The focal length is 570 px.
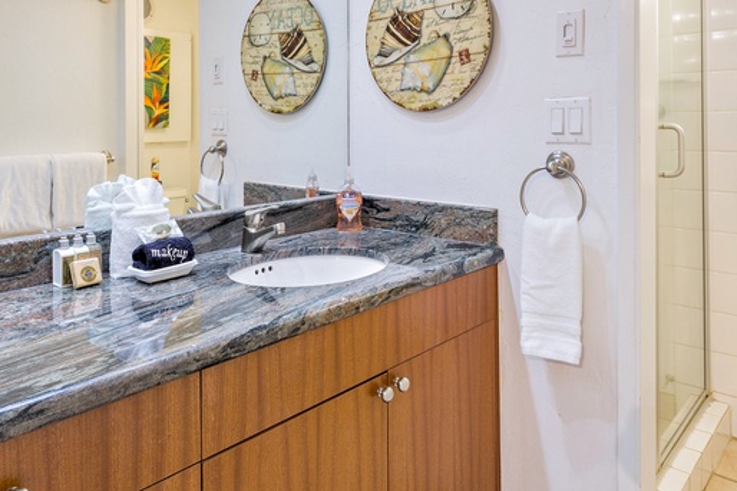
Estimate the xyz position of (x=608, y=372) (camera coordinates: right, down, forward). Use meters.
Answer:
(0.60, 0.31, 1.44)

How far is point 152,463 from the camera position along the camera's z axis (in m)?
0.86

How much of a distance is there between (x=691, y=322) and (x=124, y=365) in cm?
201

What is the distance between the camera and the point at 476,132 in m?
1.59

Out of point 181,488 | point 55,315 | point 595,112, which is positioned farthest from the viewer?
point 595,112

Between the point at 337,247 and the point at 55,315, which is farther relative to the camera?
the point at 337,247

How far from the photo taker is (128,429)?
83 cm

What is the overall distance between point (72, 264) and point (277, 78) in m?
0.91

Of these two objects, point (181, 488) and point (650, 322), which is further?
point (650, 322)

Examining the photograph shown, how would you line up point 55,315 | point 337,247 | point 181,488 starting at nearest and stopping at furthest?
point 181,488, point 55,315, point 337,247

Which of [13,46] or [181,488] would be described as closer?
[181,488]

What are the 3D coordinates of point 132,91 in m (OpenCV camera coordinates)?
(-0.57, -0.38, 1.37)

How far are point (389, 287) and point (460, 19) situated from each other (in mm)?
833

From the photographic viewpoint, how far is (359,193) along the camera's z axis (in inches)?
73.2

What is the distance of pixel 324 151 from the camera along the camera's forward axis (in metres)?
1.92

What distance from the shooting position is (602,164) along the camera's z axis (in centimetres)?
136

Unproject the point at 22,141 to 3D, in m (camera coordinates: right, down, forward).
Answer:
(-0.71, -0.22, 1.20)

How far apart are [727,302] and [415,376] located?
1572 millimetres

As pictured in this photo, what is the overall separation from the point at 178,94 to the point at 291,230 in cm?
53

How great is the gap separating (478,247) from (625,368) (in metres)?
0.47

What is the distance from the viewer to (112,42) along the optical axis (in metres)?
1.31

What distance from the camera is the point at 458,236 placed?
65.5 inches

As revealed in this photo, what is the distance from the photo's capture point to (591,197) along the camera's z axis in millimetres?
1395
